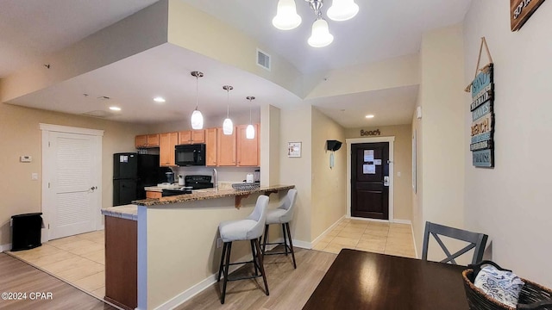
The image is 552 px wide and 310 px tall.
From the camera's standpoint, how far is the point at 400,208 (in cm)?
569

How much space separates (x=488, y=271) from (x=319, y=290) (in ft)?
2.18

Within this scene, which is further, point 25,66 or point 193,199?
point 25,66

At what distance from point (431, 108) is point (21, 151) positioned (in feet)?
20.5

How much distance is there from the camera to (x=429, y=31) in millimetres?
2518

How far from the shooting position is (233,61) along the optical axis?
95.8 inches

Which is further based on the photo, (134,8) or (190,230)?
(190,230)

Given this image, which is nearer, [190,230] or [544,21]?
[544,21]

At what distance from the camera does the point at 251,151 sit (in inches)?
171

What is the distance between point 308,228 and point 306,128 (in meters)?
1.67

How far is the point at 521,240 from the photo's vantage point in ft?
3.97

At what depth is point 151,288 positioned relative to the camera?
2146 millimetres

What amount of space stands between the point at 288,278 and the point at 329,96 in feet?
8.40

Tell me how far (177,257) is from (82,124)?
4246mm

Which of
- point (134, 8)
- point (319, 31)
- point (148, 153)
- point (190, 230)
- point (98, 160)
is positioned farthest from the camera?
point (148, 153)

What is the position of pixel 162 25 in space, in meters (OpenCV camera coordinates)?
(-0.93, -1.07, 1.96)

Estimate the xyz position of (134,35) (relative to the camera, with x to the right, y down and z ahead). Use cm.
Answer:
(-128, -108, 215)

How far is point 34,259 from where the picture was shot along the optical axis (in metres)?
3.51

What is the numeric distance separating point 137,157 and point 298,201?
3914 millimetres

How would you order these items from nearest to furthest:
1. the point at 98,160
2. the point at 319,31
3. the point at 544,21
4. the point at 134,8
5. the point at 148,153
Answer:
the point at 544,21, the point at 319,31, the point at 134,8, the point at 98,160, the point at 148,153

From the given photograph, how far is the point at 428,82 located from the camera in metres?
2.53

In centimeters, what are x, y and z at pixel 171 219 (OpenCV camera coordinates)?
(-103, 63, 233)

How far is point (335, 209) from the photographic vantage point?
17.4 ft
